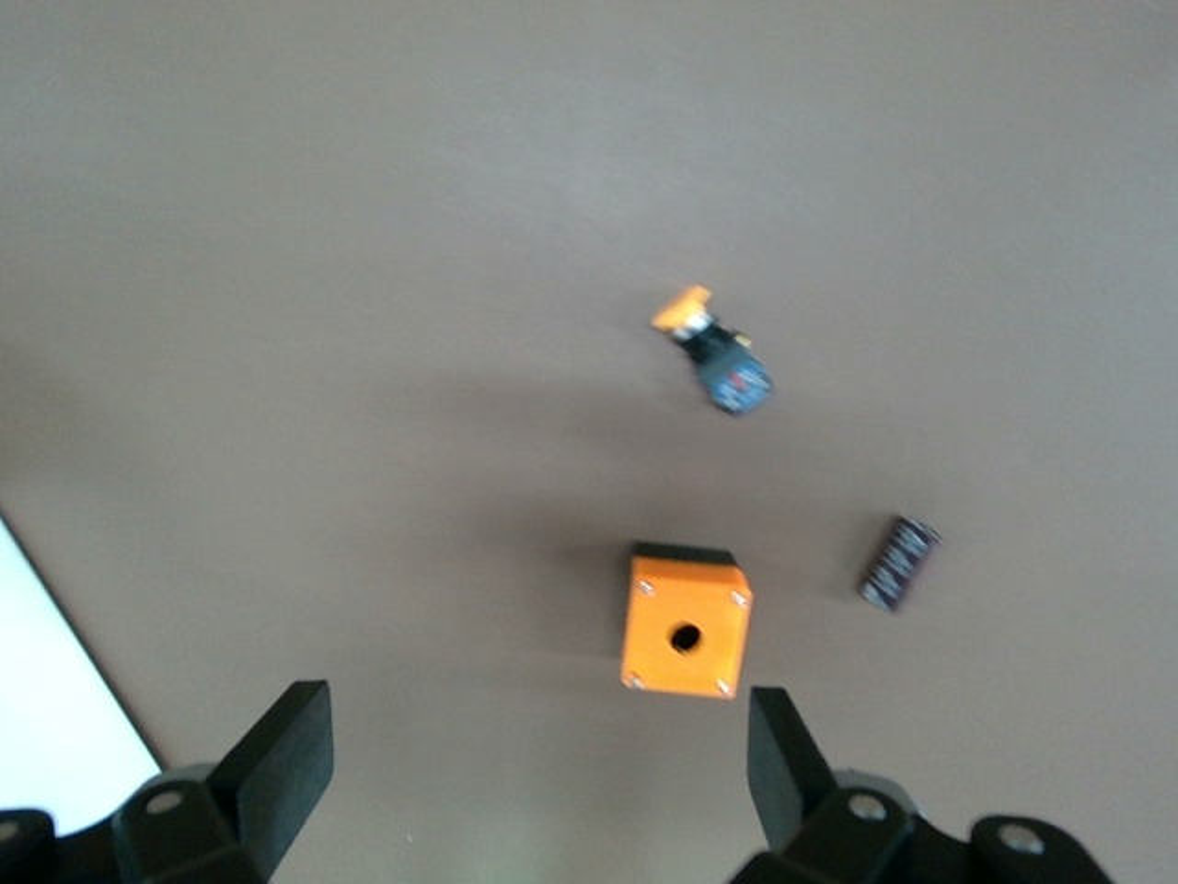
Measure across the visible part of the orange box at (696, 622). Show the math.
Physical size ≈ 7.7 cm
Opposite edges: (626, 616), (747, 628)
Size in pixels = √((747 - 626)² + (628 - 616)²) = 122 px
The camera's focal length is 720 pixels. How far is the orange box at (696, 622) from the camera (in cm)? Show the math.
Distance from the camera = focal length × physical size / size in pixels = 720 × 7.7 / 122 = 45.4 cm
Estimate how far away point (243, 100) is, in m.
0.436
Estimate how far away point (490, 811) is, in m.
0.563
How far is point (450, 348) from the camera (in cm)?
47.2
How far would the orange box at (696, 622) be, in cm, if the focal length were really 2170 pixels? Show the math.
Distance from the camera = focal length × physical size / size in pixels = 2170 × 7.7 / 122 = 137.0 cm
